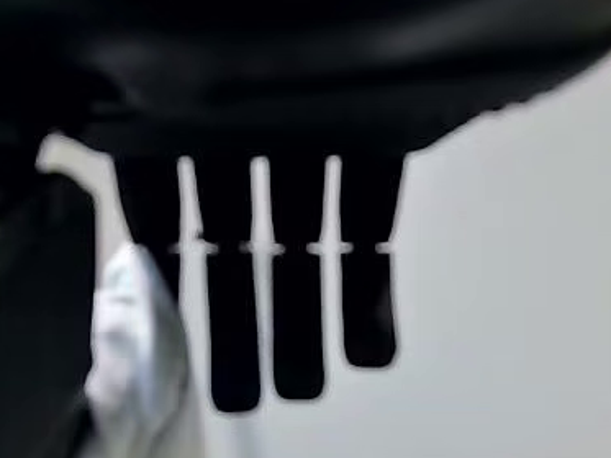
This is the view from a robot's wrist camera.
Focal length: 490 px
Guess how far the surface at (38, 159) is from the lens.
6.1 cm
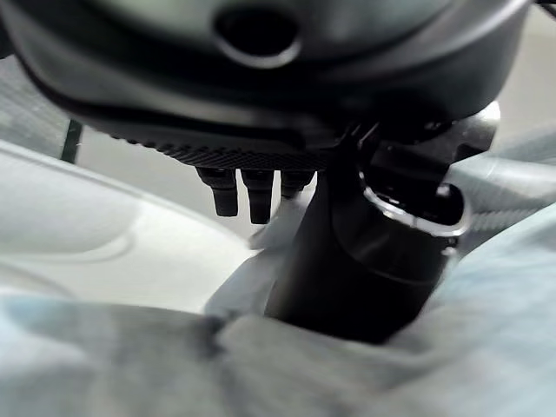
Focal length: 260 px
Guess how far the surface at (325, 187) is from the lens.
8.1 cm
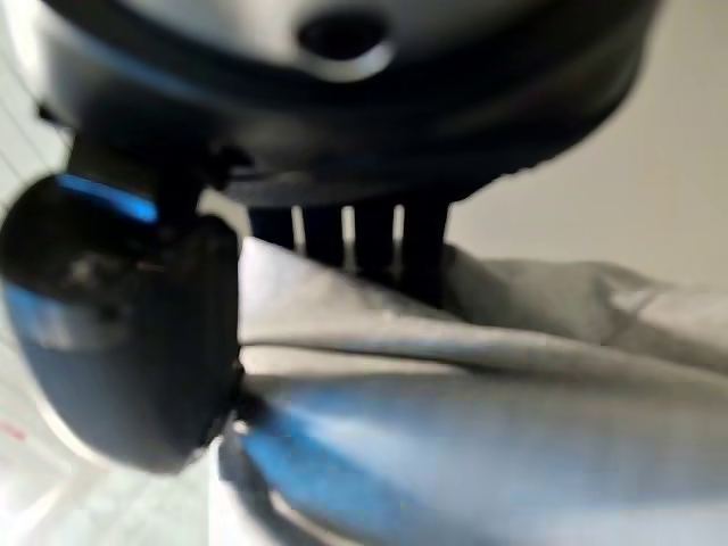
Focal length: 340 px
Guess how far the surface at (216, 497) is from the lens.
8.6 cm
